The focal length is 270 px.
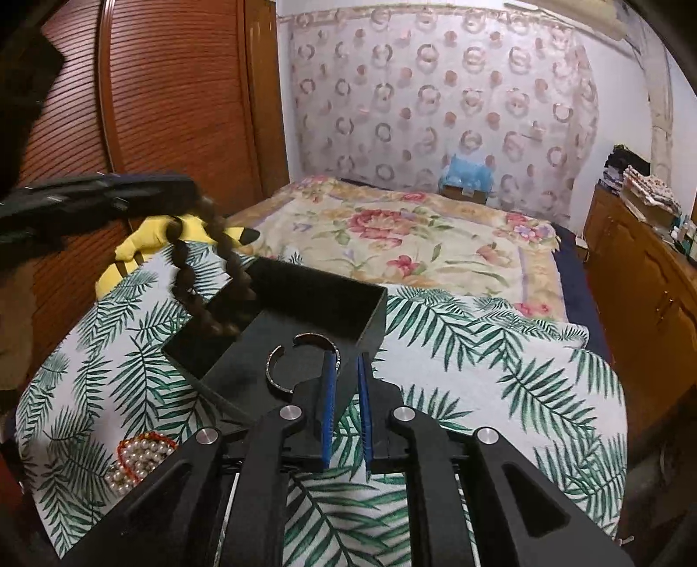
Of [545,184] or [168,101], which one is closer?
[168,101]

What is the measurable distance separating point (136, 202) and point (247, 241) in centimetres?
71.4

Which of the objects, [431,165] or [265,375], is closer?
[265,375]

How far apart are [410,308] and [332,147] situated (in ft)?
6.810

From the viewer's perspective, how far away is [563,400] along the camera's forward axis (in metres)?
0.159

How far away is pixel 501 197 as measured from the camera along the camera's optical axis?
1634 mm

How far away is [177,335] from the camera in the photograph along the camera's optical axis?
0.568 ft

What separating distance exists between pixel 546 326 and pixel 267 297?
65.8cm

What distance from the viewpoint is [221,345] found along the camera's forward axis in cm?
22.0

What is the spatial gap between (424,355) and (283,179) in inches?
91.37

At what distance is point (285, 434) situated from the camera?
0.067m

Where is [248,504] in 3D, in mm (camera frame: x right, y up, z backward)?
(-22, -47, -41)

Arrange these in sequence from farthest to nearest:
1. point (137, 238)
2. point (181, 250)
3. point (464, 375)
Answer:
point (137, 238) → point (464, 375) → point (181, 250)

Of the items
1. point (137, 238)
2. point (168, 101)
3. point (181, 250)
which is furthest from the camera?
point (168, 101)

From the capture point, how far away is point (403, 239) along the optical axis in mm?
954

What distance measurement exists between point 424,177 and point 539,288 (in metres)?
1.394

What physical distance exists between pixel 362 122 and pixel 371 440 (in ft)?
6.950

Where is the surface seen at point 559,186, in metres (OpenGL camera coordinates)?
(1.449, 0.684, -1.349)

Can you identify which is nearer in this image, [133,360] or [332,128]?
[133,360]

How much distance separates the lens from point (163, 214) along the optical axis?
0.100 meters

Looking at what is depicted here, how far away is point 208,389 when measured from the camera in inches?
5.30

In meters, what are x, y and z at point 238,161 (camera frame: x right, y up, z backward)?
(-0.527, 0.592, -1.135)

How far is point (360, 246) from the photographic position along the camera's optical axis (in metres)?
0.910
